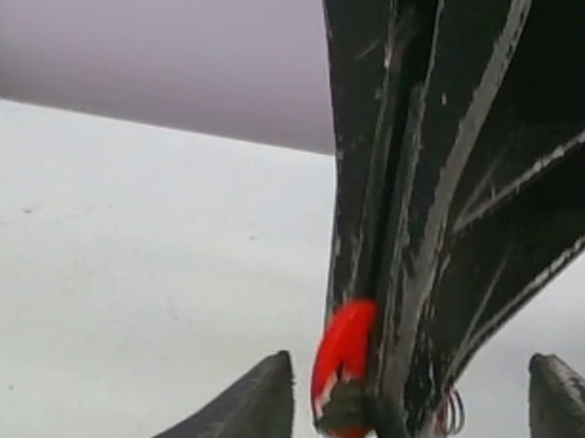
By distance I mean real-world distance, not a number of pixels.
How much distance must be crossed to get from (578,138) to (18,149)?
65.5 centimetres

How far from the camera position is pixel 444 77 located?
124 millimetres

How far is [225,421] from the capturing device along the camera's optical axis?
0.349ft

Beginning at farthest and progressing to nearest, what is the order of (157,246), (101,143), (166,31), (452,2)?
(166,31) → (101,143) → (157,246) → (452,2)

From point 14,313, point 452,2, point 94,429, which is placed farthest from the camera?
point 14,313

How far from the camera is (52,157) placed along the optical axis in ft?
2.348

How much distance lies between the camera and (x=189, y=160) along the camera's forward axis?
71.2cm

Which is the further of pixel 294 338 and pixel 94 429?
pixel 294 338

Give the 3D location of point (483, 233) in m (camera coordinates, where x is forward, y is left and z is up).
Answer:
(0.137, -0.036, -0.003)

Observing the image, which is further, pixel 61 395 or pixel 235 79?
pixel 235 79

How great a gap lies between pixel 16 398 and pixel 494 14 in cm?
42.2

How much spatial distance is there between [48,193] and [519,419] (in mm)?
432

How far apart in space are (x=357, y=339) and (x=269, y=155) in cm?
61.5

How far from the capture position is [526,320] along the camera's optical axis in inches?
20.52

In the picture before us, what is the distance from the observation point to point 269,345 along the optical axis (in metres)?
0.502

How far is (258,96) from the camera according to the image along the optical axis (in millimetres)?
799

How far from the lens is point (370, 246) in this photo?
12.2 centimetres

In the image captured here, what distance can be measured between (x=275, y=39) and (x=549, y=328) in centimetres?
40.6

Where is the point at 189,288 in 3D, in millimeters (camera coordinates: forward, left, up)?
(555, 73, -51)

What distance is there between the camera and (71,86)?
0.864m

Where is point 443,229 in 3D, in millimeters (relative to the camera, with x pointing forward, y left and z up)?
(119, -24, -2)

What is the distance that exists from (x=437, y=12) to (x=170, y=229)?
1.648ft

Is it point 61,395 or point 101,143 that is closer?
point 61,395
